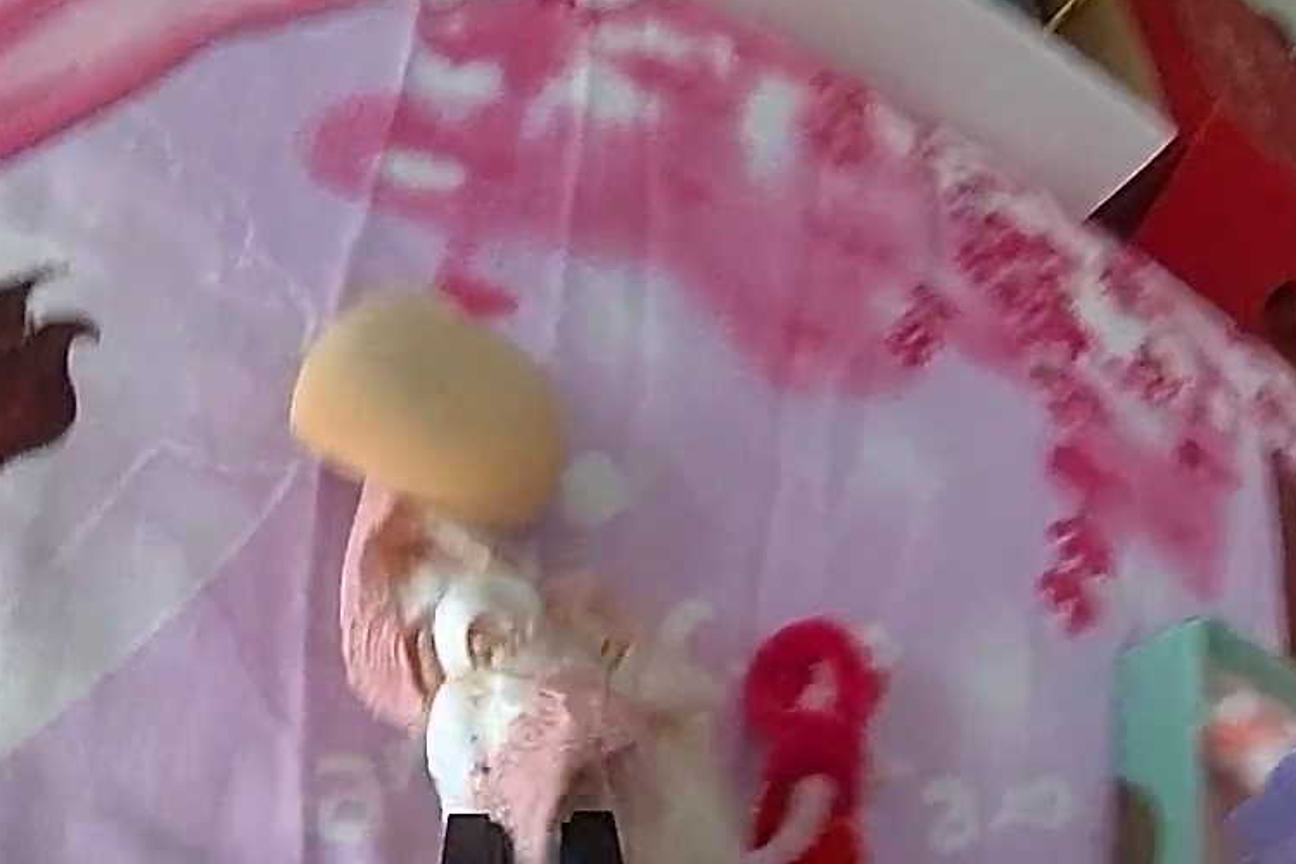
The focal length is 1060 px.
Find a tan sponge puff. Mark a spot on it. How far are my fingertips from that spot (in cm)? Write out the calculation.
Where the fingertips would meet: at (511, 851), depth: about 13.1 cm
Tan sponge puff: at (425, 406), depth: about 16.7 cm
Ahead = object depth - fingertip depth = 16.7 - 13.1 = 3.6 cm
Right of the fingertips: about -1.4 cm
Down from the fingertips: about -6.1 cm
Total distance = sqrt(ahead^2 + right^2 + down^2) = sqrt(3.6^2 + (-1.4)^2 + (-6.1)^2) = 7.2 cm
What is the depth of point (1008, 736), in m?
0.22
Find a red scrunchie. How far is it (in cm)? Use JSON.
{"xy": [806, 769], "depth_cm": 17.9}
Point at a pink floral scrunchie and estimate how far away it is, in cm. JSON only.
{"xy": [503, 683], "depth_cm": 13.1}
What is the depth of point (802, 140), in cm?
27.9
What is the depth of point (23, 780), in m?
0.15
